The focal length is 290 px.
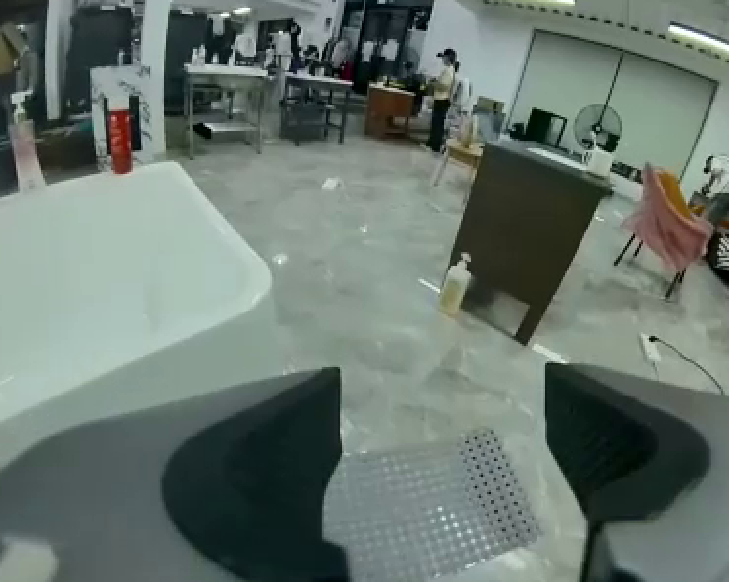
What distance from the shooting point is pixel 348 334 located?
1.182 meters

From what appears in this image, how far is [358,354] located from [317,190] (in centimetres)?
153.6

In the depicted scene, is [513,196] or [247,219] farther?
[247,219]

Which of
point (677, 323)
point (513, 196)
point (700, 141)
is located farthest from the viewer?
point (700, 141)

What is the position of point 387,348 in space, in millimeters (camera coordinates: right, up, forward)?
(84, -219, 1142)

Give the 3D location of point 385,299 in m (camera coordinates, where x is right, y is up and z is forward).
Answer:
(0.094, -0.041, 1.357)

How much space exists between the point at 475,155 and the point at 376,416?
2159mm

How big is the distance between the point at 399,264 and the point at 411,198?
3.254 feet

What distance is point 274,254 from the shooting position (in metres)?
1.531

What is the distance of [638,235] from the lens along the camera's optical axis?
1605 millimetres

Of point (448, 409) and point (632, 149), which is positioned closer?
point (448, 409)

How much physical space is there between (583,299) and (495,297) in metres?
0.610

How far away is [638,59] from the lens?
235.4 cm

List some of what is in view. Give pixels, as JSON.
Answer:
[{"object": "mat", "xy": [427, 510]}]

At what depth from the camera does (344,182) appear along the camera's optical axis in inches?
95.90

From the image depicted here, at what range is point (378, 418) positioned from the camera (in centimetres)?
92.2

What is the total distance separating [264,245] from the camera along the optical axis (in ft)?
5.195

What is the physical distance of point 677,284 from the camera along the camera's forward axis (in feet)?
5.462
